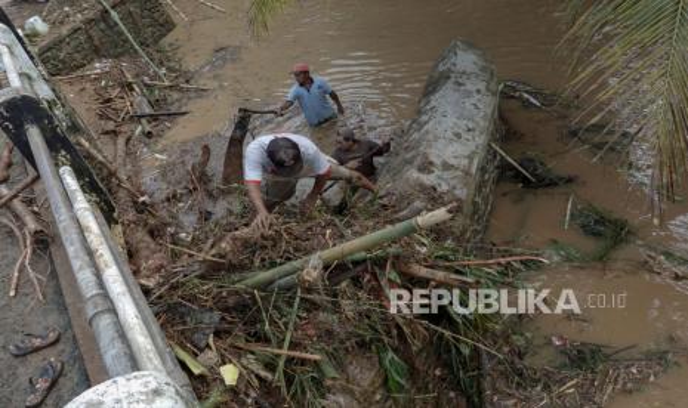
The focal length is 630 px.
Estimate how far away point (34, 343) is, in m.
3.225
